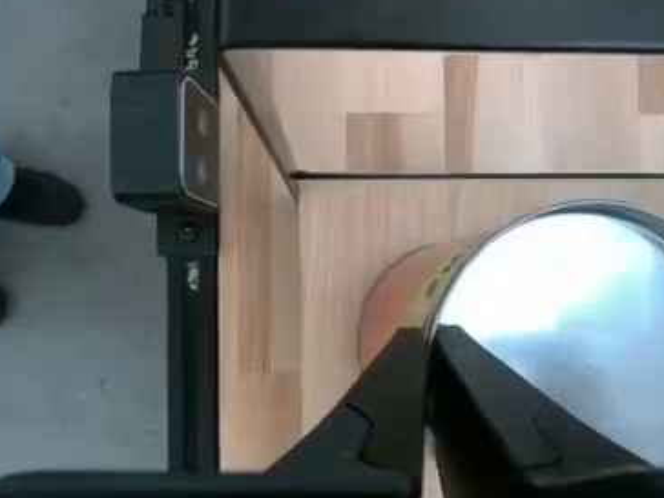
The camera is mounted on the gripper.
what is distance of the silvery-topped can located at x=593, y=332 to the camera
Depth: 11.9 cm.
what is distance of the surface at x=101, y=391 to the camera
Depth: 108.0 cm.
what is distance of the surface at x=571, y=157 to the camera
Depth: 25.3 cm.
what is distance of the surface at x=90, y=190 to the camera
Depth: 111.1 cm.
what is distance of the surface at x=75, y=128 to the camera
Depth: 111.8 cm.
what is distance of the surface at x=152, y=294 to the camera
Depth: 108.7 cm.
